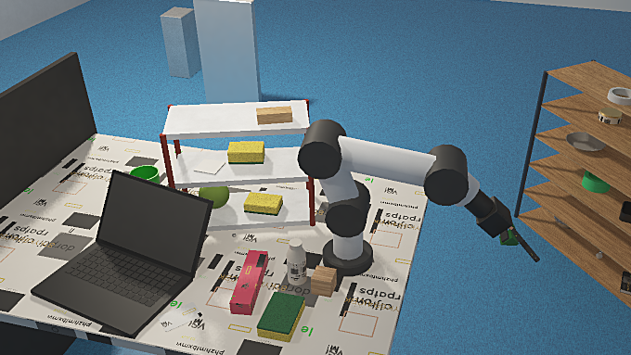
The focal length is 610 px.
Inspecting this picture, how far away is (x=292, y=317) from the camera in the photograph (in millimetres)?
1318

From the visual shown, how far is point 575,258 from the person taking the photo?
95.81 inches

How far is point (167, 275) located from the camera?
147.1 cm

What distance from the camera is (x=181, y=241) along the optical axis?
1484mm

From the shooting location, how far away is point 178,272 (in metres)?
1.481

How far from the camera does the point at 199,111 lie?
5.150 ft

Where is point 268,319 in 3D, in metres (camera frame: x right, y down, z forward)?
(-0.101, 0.307, 1.316)

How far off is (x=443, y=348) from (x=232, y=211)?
914 millimetres

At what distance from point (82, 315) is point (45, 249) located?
296mm

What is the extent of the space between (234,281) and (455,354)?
95.0 cm

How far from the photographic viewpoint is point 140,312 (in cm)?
137.1

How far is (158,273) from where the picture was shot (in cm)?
147.9

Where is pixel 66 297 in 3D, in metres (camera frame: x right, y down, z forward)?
(-0.569, 0.274, 1.420)

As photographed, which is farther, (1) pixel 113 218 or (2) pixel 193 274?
(1) pixel 113 218

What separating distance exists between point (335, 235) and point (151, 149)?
0.830 metres

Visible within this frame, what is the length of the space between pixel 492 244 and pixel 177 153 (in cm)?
145.3

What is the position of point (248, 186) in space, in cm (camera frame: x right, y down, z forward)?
(-19.8, 2.8, 181.2)

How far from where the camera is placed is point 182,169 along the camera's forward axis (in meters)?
1.605

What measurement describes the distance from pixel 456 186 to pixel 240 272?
0.542 m
